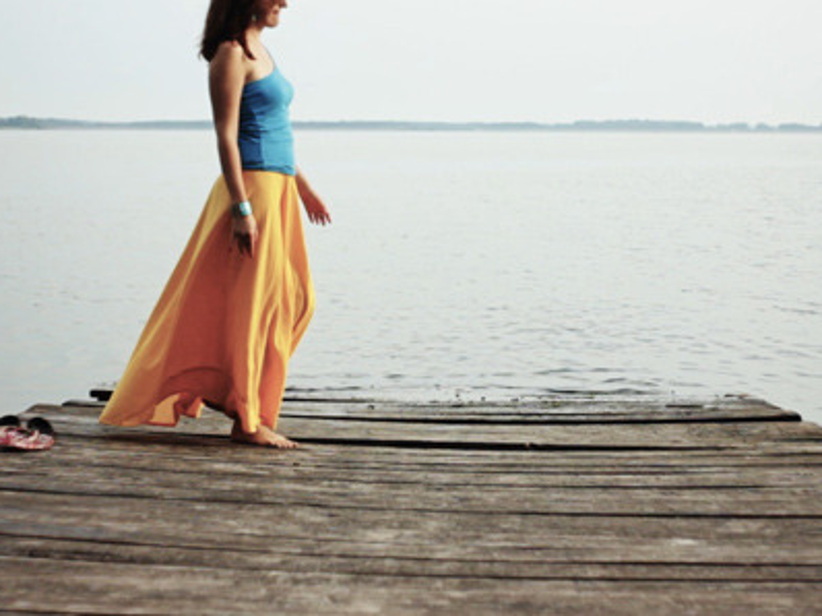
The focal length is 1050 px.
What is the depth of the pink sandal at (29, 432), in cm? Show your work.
Opposite edges: (7, 439), (55, 439)
Physical size ≈ 21.2 cm
Apparent size = 55 - 7 = 48 px
Distance from the camera = focal length * physical size / apparent size = 1050 * 21.2 / 48 = 463.8 cm
